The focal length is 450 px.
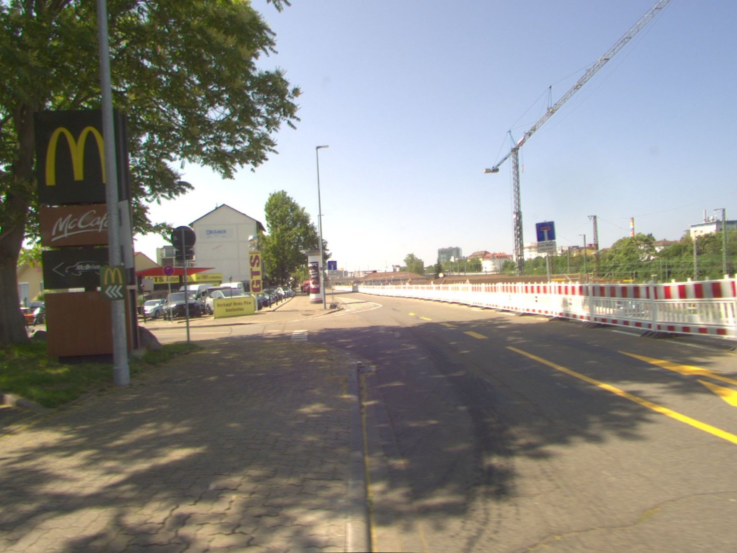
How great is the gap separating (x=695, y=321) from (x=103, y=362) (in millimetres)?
13729

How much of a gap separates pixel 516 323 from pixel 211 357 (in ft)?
29.7

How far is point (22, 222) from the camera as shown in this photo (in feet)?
29.2

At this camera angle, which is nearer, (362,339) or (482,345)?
(482,345)

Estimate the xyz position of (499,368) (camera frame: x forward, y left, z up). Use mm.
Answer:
(7450, -2155, -1465)

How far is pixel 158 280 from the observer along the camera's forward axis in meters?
53.5

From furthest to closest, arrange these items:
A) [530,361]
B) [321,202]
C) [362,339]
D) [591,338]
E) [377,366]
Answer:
[321,202], [362,339], [591,338], [377,366], [530,361]

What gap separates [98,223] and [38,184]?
1638mm

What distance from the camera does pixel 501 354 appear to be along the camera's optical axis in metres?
8.75

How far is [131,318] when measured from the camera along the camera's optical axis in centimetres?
805

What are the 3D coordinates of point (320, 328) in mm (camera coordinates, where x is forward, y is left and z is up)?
(17062, 1794, -1884)

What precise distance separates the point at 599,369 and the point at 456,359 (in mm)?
2550

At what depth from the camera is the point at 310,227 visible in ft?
252

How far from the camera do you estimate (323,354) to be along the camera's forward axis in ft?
31.1

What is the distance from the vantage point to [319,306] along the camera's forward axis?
3361 cm

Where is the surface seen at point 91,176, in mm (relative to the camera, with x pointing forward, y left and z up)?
(8032, 4917, 1707)

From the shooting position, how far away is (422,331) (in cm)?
1369

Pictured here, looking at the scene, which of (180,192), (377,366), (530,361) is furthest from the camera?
(180,192)

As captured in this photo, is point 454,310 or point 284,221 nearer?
point 454,310

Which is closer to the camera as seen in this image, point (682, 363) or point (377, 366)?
point (682, 363)

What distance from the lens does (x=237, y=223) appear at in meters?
75.3

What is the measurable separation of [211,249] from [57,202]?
69680 millimetres

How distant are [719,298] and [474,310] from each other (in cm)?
1278
